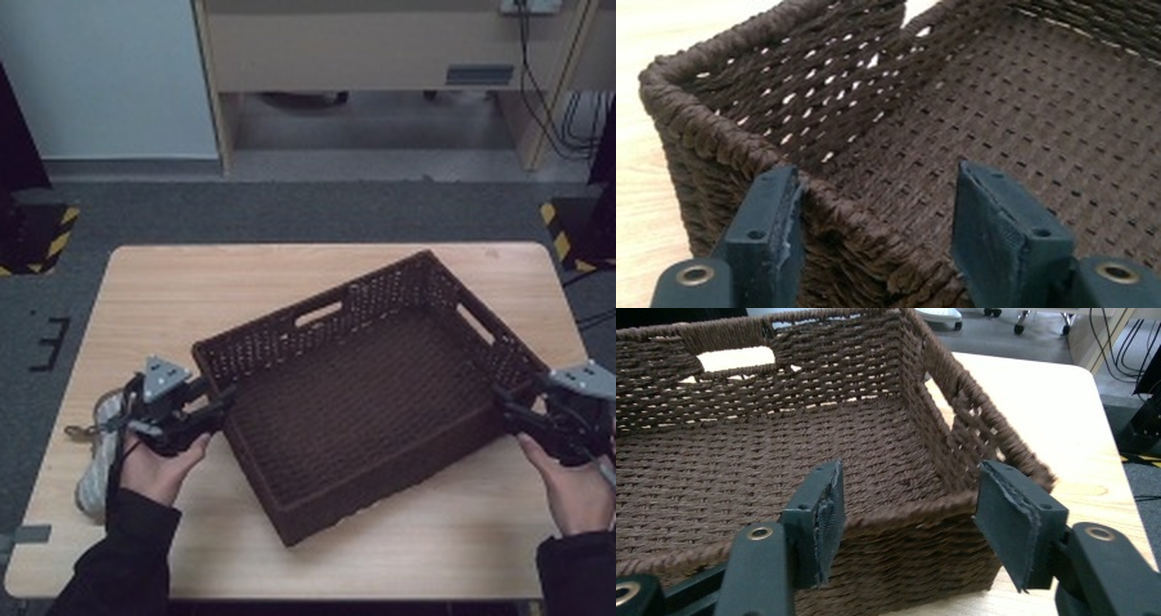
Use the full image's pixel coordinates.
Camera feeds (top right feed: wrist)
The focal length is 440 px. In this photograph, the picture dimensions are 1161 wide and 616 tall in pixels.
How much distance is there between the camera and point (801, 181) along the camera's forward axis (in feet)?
0.354

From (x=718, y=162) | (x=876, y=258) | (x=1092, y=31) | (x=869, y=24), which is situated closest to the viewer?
(x=876, y=258)

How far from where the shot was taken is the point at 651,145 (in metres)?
0.254

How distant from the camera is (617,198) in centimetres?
22.4

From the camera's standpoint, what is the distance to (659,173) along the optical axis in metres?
0.241

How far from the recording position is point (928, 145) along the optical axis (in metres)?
0.282

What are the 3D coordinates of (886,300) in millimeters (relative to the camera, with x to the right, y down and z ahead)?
(-1, 36, 107)

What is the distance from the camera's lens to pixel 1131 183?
0.289 meters

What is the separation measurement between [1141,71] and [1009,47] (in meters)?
0.103

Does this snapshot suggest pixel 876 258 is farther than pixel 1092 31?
No

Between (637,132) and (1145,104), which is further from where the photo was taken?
(1145,104)

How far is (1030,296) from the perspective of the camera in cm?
7.6

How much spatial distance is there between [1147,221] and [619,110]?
33.0 cm

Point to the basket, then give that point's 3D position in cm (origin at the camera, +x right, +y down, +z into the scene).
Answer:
(971, 116), at (5.4, -2.5, 30.6)

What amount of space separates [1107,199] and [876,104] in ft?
0.487

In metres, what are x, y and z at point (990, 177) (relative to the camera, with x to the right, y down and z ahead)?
(0.021, 0.005, 0.095)

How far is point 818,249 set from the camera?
4.56 inches

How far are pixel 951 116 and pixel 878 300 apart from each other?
20.9 centimetres
